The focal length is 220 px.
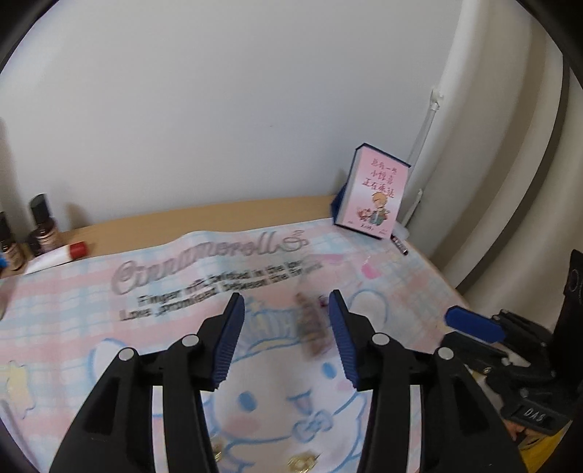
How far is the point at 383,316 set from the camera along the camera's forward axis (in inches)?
10.92

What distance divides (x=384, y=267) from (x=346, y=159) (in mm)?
257

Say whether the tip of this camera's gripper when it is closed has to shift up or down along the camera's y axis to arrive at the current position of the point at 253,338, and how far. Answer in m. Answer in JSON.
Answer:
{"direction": "down", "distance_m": 0.057}

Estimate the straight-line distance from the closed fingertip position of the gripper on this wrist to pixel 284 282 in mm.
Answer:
147

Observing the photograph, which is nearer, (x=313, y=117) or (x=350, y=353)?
(x=350, y=353)

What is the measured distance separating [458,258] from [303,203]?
17.10 inches

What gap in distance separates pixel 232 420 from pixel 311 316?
14.6cm

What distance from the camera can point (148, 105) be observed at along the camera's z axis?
205 millimetres

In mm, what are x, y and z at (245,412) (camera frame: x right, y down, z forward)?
(-37, 144, 149)

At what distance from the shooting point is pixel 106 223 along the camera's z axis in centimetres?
25.3

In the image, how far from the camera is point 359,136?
1.443 feet

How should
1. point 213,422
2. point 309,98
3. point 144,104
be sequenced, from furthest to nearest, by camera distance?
1. point 309,98
2. point 144,104
3. point 213,422

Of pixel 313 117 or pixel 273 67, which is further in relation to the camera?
pixel 313 117

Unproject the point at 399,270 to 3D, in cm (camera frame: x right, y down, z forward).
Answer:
(20.0, 4.7, 36.8)

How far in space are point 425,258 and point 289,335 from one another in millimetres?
379

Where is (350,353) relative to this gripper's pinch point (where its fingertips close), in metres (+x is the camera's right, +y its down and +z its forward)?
(0.024, 0.007, -0.054)

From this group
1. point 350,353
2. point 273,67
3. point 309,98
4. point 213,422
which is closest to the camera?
point 350,353

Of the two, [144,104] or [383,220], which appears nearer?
[144,104]

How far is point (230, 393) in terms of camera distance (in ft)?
0.52

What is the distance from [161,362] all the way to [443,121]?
0.79 meters

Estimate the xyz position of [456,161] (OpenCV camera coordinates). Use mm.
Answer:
(467, -230, 466)

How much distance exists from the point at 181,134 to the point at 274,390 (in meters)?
0.33

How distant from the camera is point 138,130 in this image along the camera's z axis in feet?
0.72

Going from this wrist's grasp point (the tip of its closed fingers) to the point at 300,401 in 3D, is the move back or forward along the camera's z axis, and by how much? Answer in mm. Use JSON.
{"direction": "forward", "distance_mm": 37}

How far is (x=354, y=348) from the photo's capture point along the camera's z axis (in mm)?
75

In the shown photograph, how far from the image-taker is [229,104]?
0.880 feet

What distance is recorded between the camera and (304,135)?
0.37 meters
